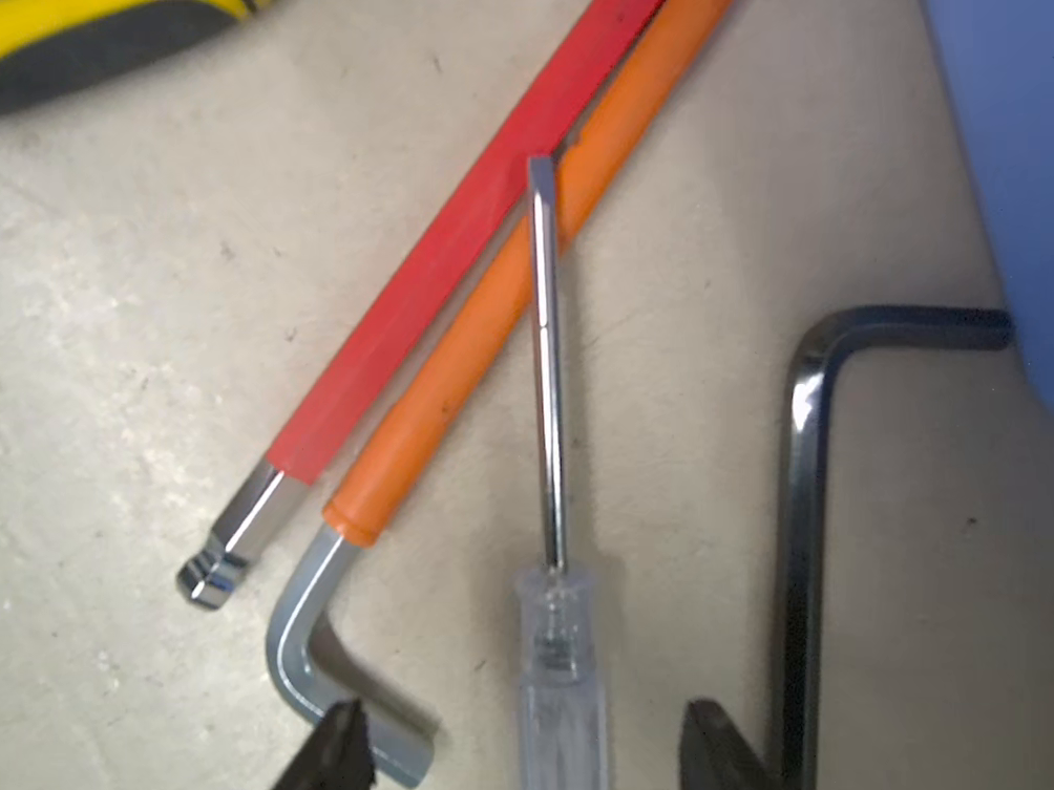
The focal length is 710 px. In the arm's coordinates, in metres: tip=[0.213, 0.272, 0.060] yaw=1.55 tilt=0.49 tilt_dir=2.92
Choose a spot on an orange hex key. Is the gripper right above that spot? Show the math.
Orange hex key: at (511, 276)
Where the gripper would land: (492, 626)
Offset right in the picture ~ 0.003 m
Offset up in the picture ~ 0.064 m
Picture right, in the arm's axes = (cos(yaw), sin(yaw)) = (cos(1.55), sin(1.55)) = (0.021, 1.000)
Picture up, in the arm's axes = (-sin(yaw), cos(yaw)) = (-1.000, 0.021)
Move = offset right * picture right + offset up * picture up = 0.003 * (0.021, 1.000) + 0.064 * (-1.000, 0.021) = (-0.064, 0.004) m
Goal = tip + move = (0.213, 0.272) + (-0.064, 0.004) = (0.149, 0.276) m
Length of the move = sqrt((-0.064)**2 + 0.004**2) = 0.064 m
Lined up (within 0.02 m)? 0.064 >= 0.02, so no
